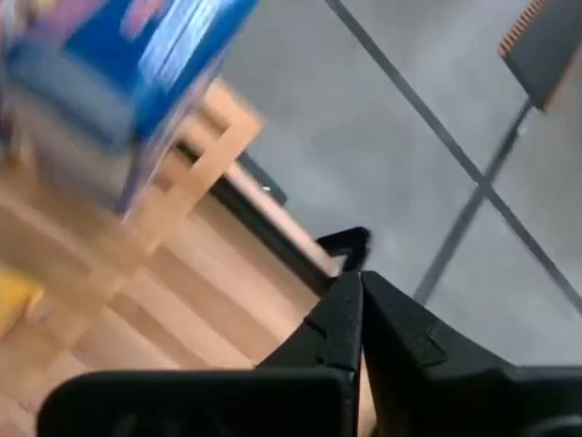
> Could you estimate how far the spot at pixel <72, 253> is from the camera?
about 203 mm
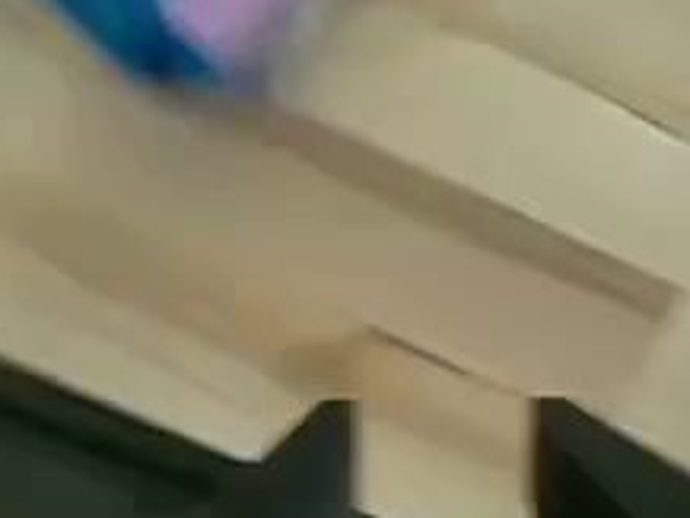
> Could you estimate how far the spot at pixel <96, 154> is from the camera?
about 272 mm
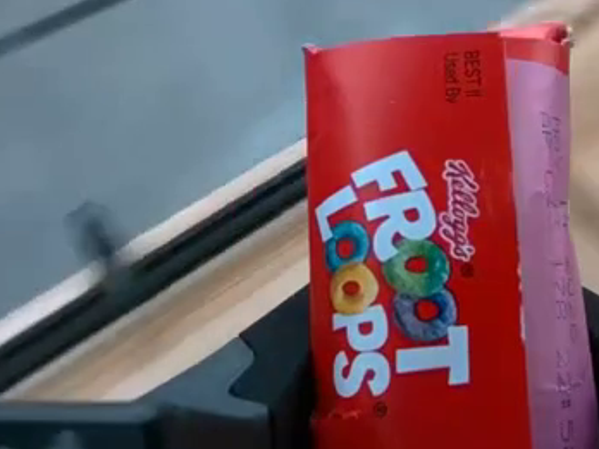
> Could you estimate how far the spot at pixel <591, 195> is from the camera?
about 219 mm
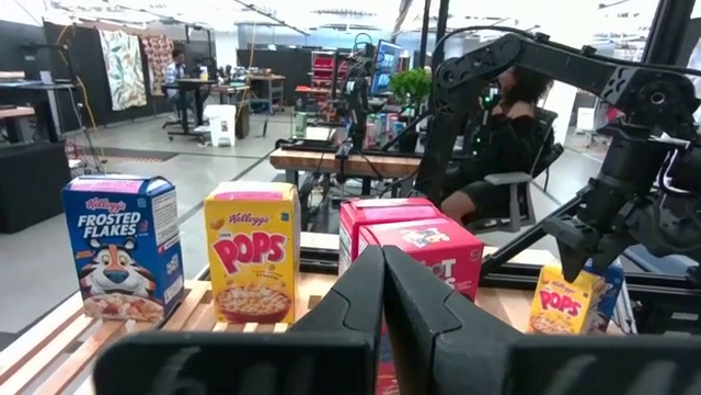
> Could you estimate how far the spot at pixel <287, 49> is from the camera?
about 5241 mm
